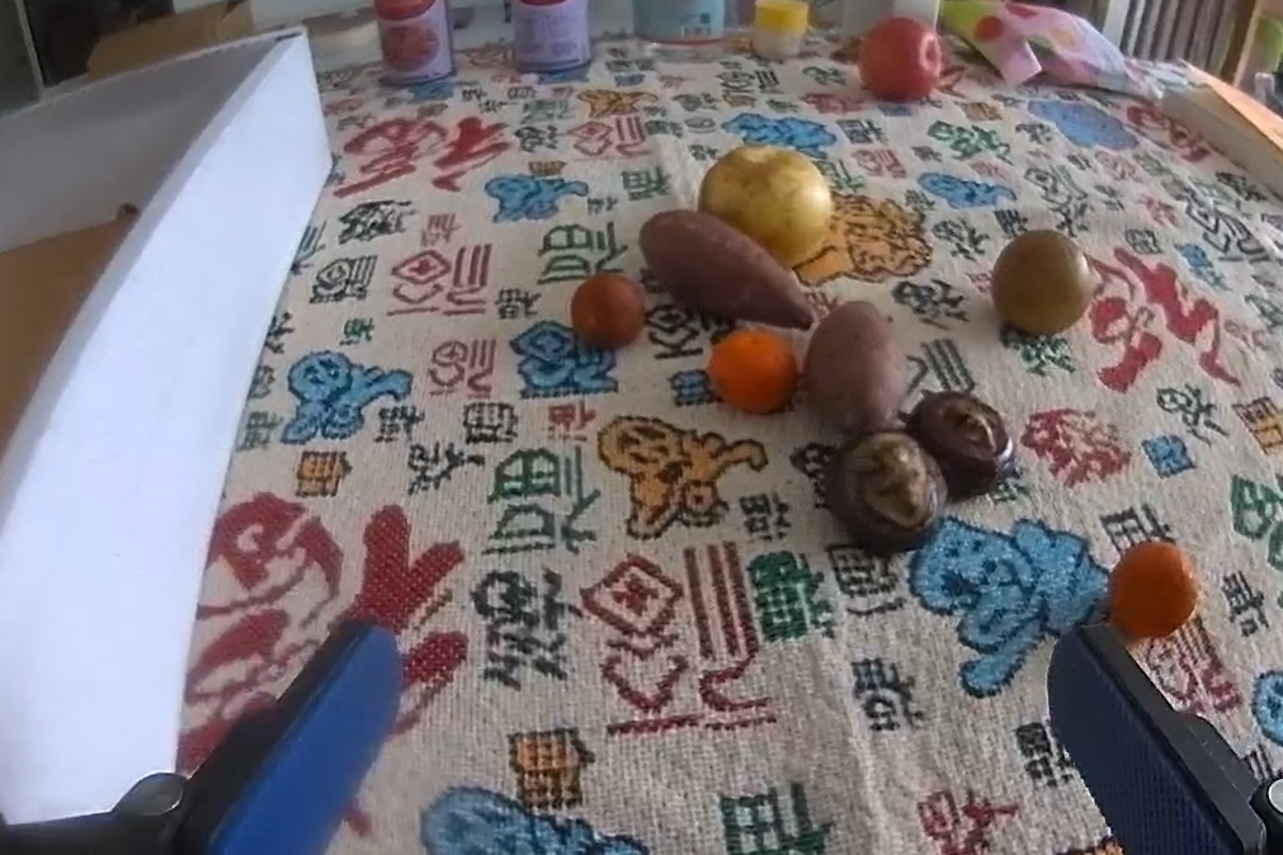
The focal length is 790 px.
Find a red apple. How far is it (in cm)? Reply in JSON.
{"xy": [902, 56], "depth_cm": 53.1}
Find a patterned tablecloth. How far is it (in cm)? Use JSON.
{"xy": [604, 707], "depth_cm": 21.8}
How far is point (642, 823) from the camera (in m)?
0.192
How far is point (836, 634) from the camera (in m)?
0.237
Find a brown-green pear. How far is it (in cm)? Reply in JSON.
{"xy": [1042, 282], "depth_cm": 33.3}
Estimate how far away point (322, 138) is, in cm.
44.9
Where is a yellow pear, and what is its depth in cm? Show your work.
Location: (765, 190)
Edges: (719, 160), (827, 233)
Apparent span = sqrt((827 - 719)**2 + (233 - 160)**2) = 130 px
Actual span ~ 6.2 cm
Distance from the camera = focal length * actual span / apparent span = 790 * 6.2 / 130 = 37.7 cm
